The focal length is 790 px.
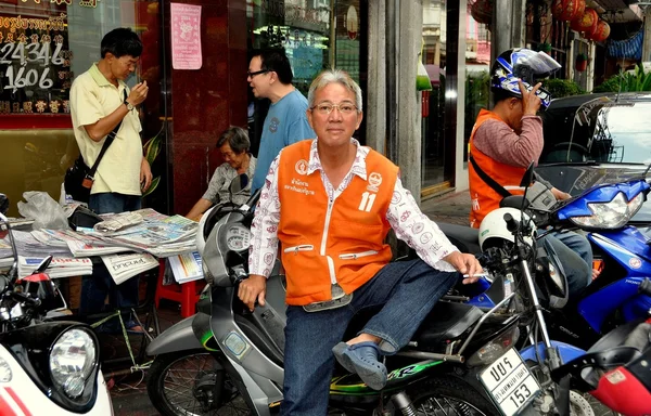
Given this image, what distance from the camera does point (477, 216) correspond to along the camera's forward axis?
14.5 ft

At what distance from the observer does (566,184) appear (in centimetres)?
562

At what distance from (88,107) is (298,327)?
2.56m

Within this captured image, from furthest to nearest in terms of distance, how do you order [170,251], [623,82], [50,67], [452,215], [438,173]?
[438,173], [452,215], [623,82], [50,67], [170,251]

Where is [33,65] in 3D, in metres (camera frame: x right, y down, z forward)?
(-2.22, -1.08, 5.98)

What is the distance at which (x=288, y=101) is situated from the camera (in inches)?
185

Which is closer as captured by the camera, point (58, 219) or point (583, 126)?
point (58, 219)

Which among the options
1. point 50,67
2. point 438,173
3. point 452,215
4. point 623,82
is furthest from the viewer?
point 438,173

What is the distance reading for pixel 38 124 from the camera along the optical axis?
6.08m

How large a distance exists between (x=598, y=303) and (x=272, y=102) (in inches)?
87.8

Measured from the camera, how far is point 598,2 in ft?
65.8

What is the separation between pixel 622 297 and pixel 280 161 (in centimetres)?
183

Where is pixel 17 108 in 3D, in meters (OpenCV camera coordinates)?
(-2.32, -0.75, 5.95)

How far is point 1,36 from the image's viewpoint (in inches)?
229

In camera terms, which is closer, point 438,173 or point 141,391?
point 141,391

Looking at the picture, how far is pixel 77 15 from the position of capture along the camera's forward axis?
6.20 metres

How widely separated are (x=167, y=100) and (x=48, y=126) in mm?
1069

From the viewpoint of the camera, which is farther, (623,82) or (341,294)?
(623,82)

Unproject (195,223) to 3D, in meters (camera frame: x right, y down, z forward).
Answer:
(-0.79, 0.10, 4.82)

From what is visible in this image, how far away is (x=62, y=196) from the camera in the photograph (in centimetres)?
535

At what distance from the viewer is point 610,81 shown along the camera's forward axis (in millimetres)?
10102

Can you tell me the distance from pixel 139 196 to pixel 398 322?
2.98 metres

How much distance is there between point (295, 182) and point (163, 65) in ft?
12.8
